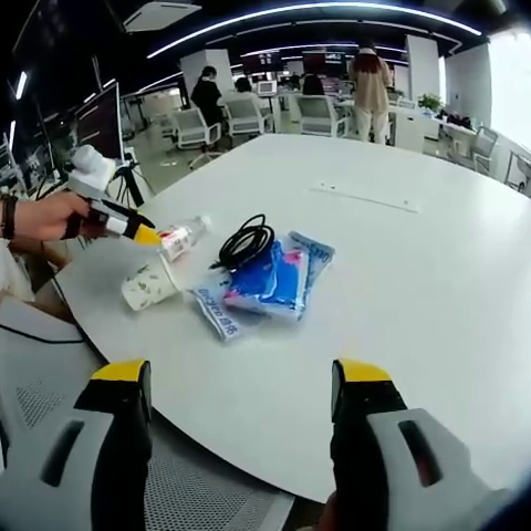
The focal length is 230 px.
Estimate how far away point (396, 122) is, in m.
1.989
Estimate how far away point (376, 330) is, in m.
0.251
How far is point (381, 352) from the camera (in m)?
0.227
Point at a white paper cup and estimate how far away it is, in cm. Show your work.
Location: (151, 284)
Endpoints: (138, 269), (159, 301)
Size in pixels = √((159 − 138)² + (301 − 269)²) = 38 px
Physical size ≈ 5.6 cm
Depth = focal length × physical size / size in pixels = 230 × 5.6 / 38 = 33.9 cm
